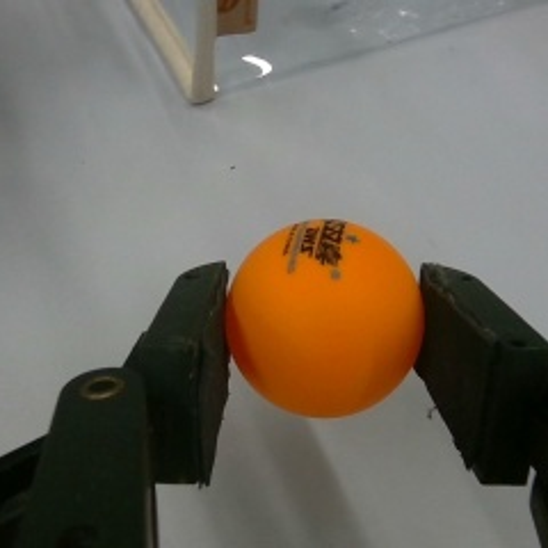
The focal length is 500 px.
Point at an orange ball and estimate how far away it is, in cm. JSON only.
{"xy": [325, 311], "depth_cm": 7.2}
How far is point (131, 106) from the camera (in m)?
0.205
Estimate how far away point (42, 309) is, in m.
0.160
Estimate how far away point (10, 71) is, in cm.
21.1
